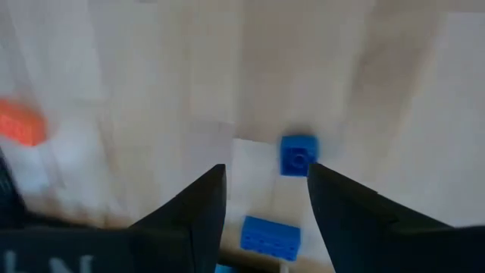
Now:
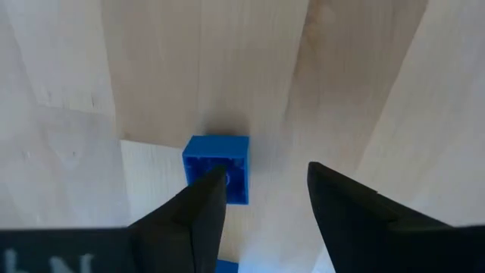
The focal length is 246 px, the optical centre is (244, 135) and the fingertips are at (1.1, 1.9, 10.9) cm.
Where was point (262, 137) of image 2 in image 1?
[325, 136]
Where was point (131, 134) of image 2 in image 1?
[242, 135]
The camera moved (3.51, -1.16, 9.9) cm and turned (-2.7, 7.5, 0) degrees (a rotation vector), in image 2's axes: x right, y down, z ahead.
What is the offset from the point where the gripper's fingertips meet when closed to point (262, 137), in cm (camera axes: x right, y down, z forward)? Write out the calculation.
Match in image 1: (325, 136)
Lens distortion: small
With the camera's turn undone = (325, 136) rotated by (2.7, -7.5, 0) degrees = (291, 125)
Disparity in x = 291 - 262 = 29 px
Pixels from centre = 291 - 244 = 47 px
Depth = (focal length * move right - pixels from centre * move ahead) / disparity = (246 * 3.51 - 47 * 9.9) / 29 = (863.46 - 465.3) / 29 = 398.16 / 29 = 13.7 cm
Right of the camera = (x - centre x) * depth / focal length = (262 - 244) * 13.7 / 246 = 1.0 cm
Down from the camera = (y - centre y) * depth / focal length = (137 - 135) * 13.7 / 246 = 0.1 cm
Offset = (right, down, depth) - fingertips = (1.0, 0.1, 13.7) - (1.1, 1.9, 10.9) = (-0.1, -1.8, 2.8) cm
Between the fingers? no
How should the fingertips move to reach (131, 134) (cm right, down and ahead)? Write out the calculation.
Match in image 1: (242, 135)
Lens distortion: small
With the camera's turn undone = (242, 135) rotated by (2.7, -7.5, 0) degrees = (210, 123)
Disparity in x = 210 - 131 = 79 px
Pixels from centre = 210 - 244 = -34 px
Depth = (focal length * move right - pixels from centre * move ahead) / disparity = (246 * 3.51 - (-34) * 9.9) / 79 = (863.46 - (-336.6)) / 79 = 1200.06 / 79 = 15.2 cm
Right of the camera = (x - centre x) * depth / focal length = (131 - 244) * 15.2 / 246 = -7.0 cm
Down from the camera = (y - centre y) * depth / focal length = (134 - 135) * 15.2 / 246 = -0.1 cm
Offset = (right, down, depth) - fingertips = (-7.0, -0.1, 15.2) - (1.1, 1.9, 10.9) = (-8.1, -2.0, 4.3) cm
Between the fingers? no
